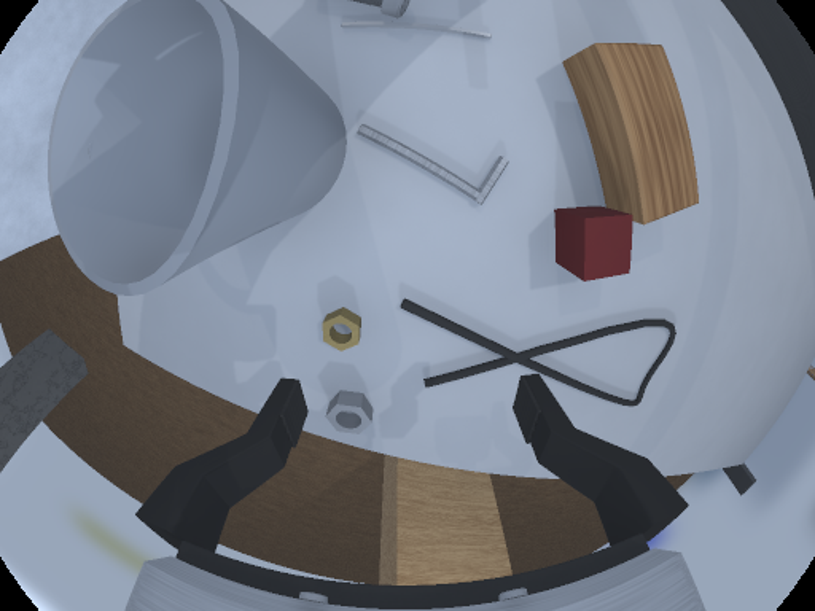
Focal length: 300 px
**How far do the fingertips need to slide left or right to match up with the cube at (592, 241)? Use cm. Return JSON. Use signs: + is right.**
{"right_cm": 8.2}

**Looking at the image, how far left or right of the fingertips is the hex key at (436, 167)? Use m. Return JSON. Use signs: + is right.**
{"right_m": 0.013}

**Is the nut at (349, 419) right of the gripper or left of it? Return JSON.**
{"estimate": "left"}

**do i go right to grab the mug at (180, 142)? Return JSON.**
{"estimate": false}

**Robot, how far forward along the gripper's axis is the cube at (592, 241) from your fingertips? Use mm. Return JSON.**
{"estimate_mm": 35}

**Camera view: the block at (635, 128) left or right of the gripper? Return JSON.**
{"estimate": "right"}

